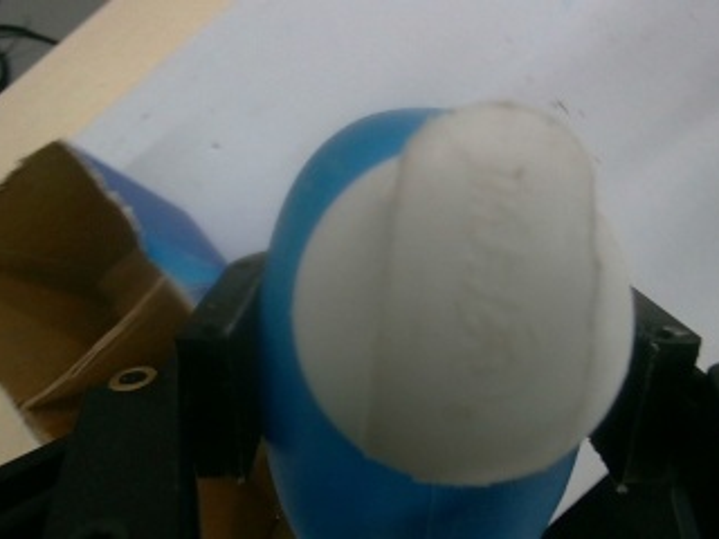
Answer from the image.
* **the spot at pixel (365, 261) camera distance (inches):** 2.5
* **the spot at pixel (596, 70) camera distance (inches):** 16.0
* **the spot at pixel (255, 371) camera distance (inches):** 3.3
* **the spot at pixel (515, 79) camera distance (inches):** 16.1
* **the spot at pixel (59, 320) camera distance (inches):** 12.7
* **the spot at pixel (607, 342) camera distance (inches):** 2.5
